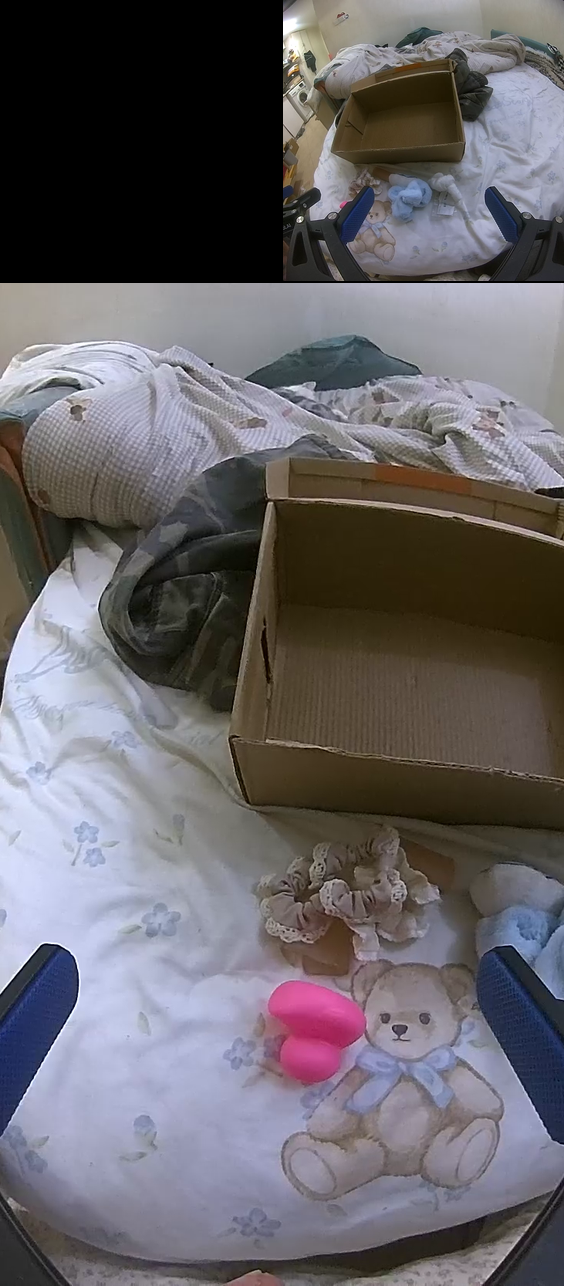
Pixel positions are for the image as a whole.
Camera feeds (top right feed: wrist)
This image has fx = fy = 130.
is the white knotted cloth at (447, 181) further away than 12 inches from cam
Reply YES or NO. NO
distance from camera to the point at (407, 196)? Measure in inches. ~7 inches
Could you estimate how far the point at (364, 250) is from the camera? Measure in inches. ~7 inches
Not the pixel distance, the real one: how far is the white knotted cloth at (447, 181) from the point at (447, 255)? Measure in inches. ~5 inches
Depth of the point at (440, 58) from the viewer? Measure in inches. ~19 inches
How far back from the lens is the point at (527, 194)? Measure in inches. ~7 inches
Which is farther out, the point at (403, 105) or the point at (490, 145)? the point at (403, 105)
